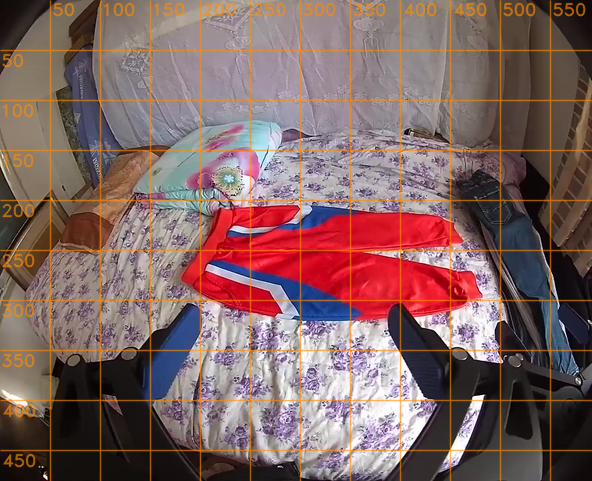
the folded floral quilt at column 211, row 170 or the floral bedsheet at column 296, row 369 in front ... The floral bedsheet
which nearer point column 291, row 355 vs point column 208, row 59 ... Point column 291, row 355
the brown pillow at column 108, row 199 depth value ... 62cm
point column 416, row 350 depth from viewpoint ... 8cm
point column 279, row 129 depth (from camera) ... 79cm
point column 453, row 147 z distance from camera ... 60cm
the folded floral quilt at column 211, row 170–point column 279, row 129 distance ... 35cm
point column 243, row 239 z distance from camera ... 53cm
